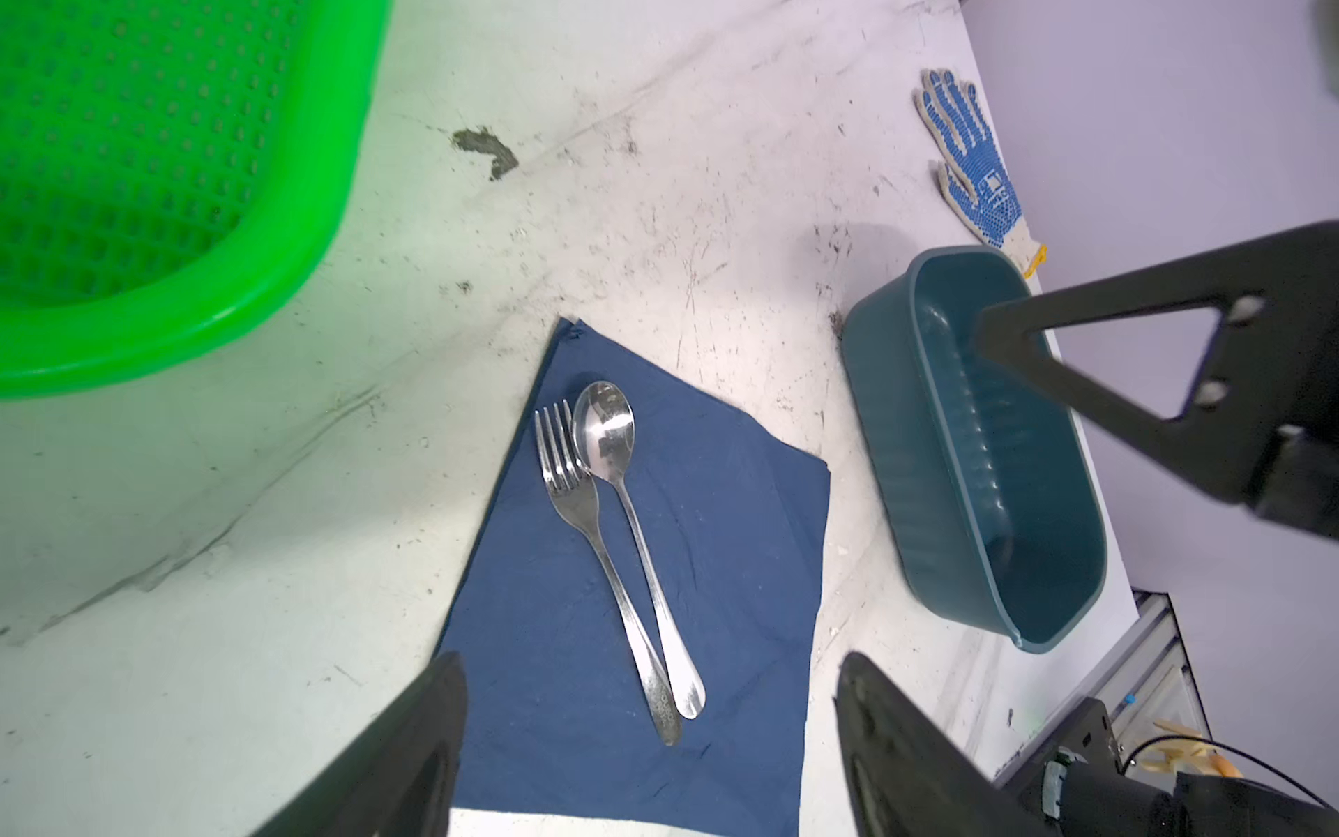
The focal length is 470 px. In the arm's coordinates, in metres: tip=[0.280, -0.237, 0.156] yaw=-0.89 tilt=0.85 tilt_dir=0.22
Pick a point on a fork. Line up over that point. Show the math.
Fork: at (569, 483)
Where the gripper would land: (516, 613)
Error right in the picture ~ 0.020 m
Error up in the picture ~ 0.055 m
Picture right, in the arm's axes = (cos(yaw), sin(yaw)) = (cos(-0.89), sin(-0.89)) = (0.629, -0.777)
Picture up, in the arm's axes = (-sin(yaw), cos(yaw)) = (0.777, 0.629)
Move = error right * picture right + error up * picture up = 0.020 * (0.629, -0.777) + 0.055 * (0.777, 0.629) = (0.055, 0.019) m
New position = tip + move = (0.280, -0.237) + (0.055, 0.019) = (0.335, -0.218) m
Length of the move = sqrt(0.055**2 + 0.019**2) = 0.058 m
Lined up before the move (within 0.02 m)? 0.058 >= 0.02, so no
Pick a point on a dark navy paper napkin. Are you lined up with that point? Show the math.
Dark navy paper napkin: at (565, 751)
Where the gripper would land: (516, 613)
Error right in the picture ~ 0.025 m
Error up in the picture ~ -0.055 m
Picture right, in the arm's axes = (cos(yaw), sin(yaw)) = (cos(-0.89), sin(-0.89)) = (0.629, -0.777)
Picture up, in the arm's axes = (-sin(yaw), cos(yaw)) = (0.777, 0.629)
Move = error right * picture right + error up * picture up = 0.025 * (0.629, -0.777) + (-0.055) * (0.777, 0.629) = (-0.027, -0.054) m
New position = tip + move = (0.280, -0.237) + (-0.027, -0.054) = (0.253, -0.291) m
Length of the move = sqrt((-0.027)**2 + (-0.054)**2) = 0.060 m
Lined up (within 0.02 m)? 0.060 >= 0.02, so no
